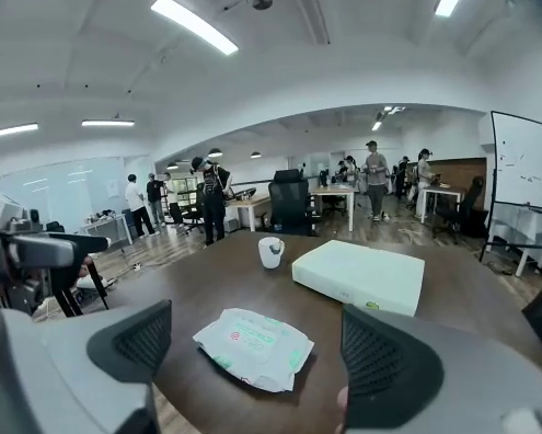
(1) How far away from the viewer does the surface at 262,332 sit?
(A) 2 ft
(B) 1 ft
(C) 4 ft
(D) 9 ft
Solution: B
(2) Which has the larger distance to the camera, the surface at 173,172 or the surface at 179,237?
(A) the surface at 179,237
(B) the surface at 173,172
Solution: B
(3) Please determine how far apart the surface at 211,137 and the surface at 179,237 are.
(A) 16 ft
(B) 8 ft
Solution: B
